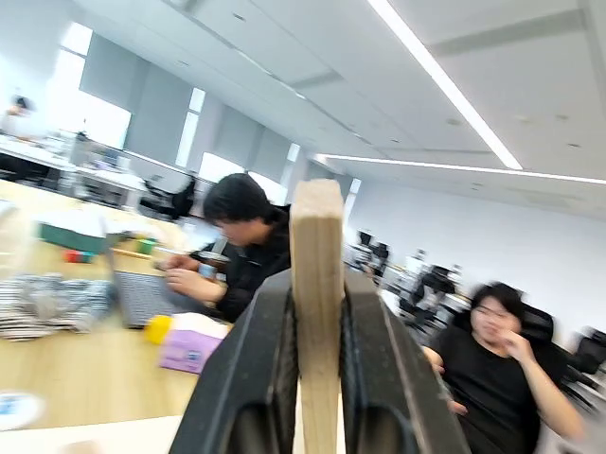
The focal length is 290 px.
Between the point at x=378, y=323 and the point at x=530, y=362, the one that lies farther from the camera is the point at x=530, y=362.
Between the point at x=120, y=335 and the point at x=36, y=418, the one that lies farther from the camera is the point at x=120, y=335.
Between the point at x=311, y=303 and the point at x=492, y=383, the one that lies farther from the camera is the point at x=492, y=383.
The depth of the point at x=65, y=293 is 64.7 cm.
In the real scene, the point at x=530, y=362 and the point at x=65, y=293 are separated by 137.4 cm, point to point.
